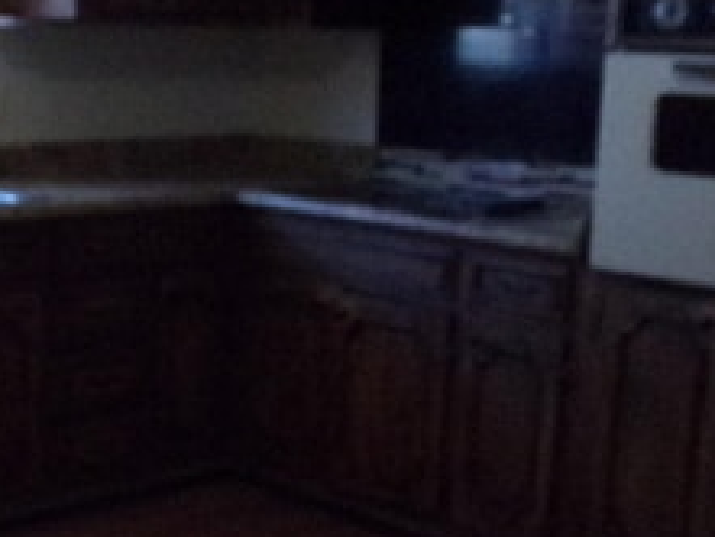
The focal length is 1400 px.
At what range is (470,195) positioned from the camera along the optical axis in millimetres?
3947

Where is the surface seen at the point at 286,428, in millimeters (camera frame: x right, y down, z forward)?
(-205, 460, 4012)

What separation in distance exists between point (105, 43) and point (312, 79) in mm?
687

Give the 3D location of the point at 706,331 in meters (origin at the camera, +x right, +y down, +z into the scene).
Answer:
(0.73, 0.14, 3.10)

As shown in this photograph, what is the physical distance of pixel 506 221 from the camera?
3.51 m

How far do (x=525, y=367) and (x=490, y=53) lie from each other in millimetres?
1020

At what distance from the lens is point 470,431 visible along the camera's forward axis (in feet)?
11.7

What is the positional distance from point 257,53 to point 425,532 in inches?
72.5

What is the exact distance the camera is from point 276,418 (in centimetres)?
403

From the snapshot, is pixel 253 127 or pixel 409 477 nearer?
pixel 409 477

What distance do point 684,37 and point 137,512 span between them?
6.29ft

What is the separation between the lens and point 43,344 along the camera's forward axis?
11.9 feet

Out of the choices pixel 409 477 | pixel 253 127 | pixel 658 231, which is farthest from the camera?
pixel 253 127

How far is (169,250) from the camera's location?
3.90 metres

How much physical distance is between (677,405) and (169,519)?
1441 millimetres

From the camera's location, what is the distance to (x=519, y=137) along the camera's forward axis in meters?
3.98

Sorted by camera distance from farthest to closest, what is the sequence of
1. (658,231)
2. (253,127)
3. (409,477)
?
(253,127) → (409,477) → (658,231)

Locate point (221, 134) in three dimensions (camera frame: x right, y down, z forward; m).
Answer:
(-0.47, -0.46, 4.78)

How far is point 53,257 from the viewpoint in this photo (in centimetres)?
362

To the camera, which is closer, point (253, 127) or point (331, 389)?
point (331, 389)

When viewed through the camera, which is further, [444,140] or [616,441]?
[444,140]

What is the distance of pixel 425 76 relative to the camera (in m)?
4.20

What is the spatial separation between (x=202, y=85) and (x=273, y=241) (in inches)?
37.8
